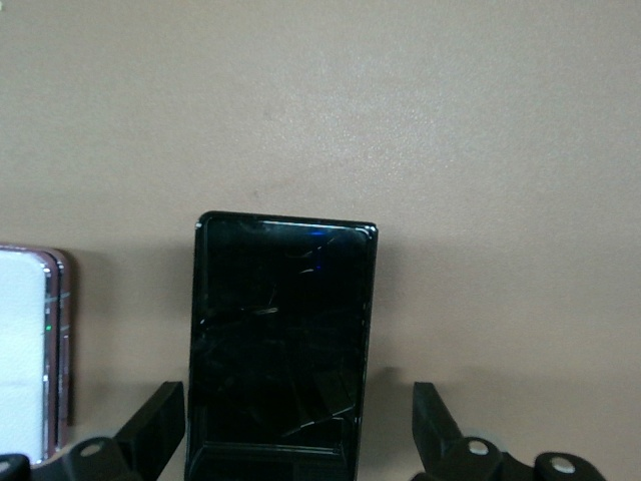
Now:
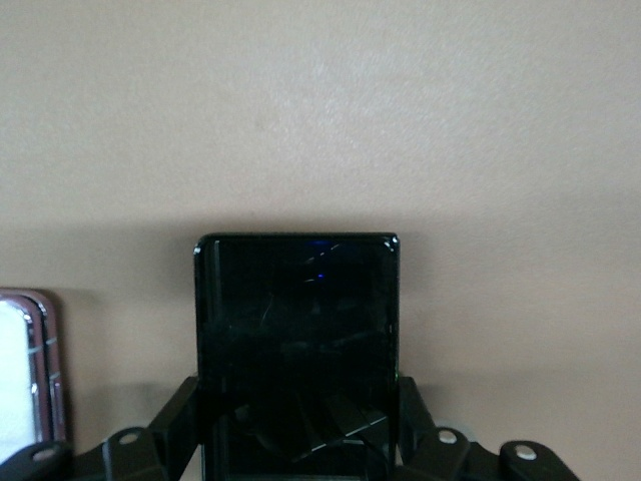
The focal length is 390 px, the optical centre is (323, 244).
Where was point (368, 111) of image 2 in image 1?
[364, 109]
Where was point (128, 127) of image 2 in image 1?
[151, 109]
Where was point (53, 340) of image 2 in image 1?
[67, 294]
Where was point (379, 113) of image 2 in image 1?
[374, 111]
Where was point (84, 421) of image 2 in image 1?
[87, 375]
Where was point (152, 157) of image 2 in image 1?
[170, 137]
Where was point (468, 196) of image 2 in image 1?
[450, 191]
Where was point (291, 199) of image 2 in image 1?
[291, 183]
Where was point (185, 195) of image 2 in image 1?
[196, 173]
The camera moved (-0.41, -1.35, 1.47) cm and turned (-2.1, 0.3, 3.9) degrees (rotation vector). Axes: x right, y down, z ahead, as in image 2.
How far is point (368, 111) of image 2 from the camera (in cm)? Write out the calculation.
In image 1: (364, 109)
Lens distortion: small
With the camera's turn undone = (364, 109) rotated by (2.1, -0.3, -3.9) degrees = (353, 90)
Disparity in y = 90 - 111 = -21 px
Pixels from centre = 90 - 244 = -154 px
Depth = (focal length * move down - pixels from centre * move ahead) / disparity = (390 * (-1.35) - (-154) * 1.47) / (-21) = (-526.5 - (-226.38)) / (-21) = -300.12 / (-21) = 14.3 cm
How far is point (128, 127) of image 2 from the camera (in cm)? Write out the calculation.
In image 1: (151, 109)
Lens distortion: small
With the camera's turn undone = (151, 109) rotated by (2.1, -0.3, -3.9) degrees = (137, 105)
Disparity in y = 105 - 127 = -22 px
Pixels from centre = 105 - 244 = -139 px
Depth = (focal length * move down - pixels from centre * move ahead) / disparity = (390 * (-1.35) - (-139) * 1.47) / (-22) = (-526.5 - (-204.33)) / (-22) = -322.17 / (-22) = 14.6 cm
